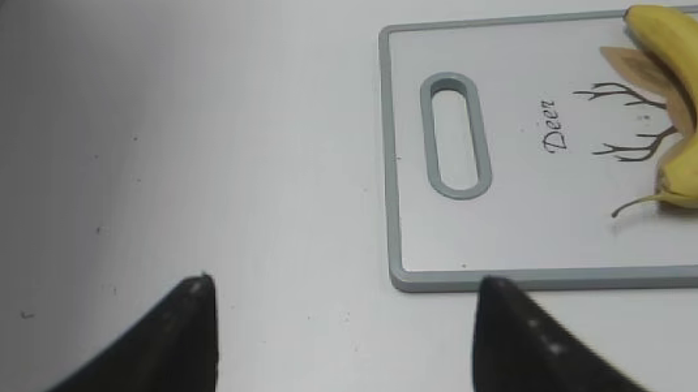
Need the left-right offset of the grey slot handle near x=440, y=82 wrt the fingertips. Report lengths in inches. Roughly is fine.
3 in right

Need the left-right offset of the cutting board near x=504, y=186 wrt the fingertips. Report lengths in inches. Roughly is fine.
4 in right

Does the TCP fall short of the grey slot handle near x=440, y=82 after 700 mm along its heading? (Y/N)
N

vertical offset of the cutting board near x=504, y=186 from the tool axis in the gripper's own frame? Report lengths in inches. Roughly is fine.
3 in down

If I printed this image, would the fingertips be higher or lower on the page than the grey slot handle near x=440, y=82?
lower

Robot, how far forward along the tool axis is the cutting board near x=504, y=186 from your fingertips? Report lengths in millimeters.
261 mm

